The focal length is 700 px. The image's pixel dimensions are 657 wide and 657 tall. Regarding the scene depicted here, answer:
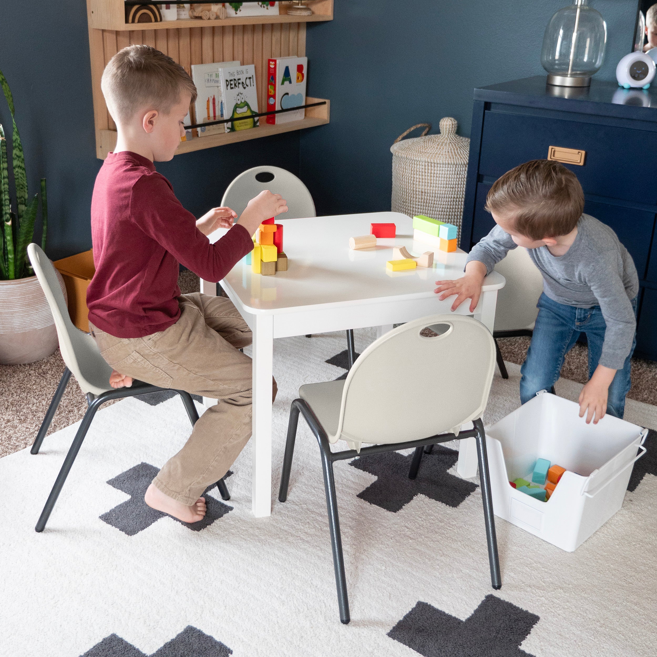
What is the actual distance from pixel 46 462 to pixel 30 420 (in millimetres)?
275

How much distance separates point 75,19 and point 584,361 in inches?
93.4

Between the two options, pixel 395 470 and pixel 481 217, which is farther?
pixel 481 217

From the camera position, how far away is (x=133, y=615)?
1.51m

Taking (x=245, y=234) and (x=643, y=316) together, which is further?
(x=643, y=316)

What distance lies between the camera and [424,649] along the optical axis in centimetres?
145

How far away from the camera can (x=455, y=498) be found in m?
1.92

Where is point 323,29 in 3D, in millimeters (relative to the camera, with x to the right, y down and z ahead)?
(-27, -1563, 3682)

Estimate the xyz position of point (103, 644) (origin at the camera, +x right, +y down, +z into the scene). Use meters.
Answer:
(-0.46, 0.65, 1.44)

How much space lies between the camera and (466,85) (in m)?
3.32

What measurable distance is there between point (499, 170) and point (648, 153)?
21.4 inches

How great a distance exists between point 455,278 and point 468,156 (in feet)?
4.24

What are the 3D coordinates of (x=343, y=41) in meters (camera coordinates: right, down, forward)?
(0.08, -1.48, 3.63)

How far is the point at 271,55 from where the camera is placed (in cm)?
361

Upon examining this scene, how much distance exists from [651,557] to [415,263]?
932 millimetres

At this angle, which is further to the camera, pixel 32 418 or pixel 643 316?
pixel 643 316

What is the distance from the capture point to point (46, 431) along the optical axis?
2102 mm

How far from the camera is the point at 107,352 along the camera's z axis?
1.63 m

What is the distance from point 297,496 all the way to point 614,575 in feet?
2.65

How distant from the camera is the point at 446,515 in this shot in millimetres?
1857

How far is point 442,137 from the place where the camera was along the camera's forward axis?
3.24 m

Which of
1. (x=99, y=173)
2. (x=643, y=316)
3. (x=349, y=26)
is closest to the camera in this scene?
(x=99, y=173)

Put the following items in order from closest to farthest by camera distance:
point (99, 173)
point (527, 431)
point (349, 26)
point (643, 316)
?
1. point (99, 173)
2. point (527, 431)
3. point (643, 316)
4. point (349, 26)
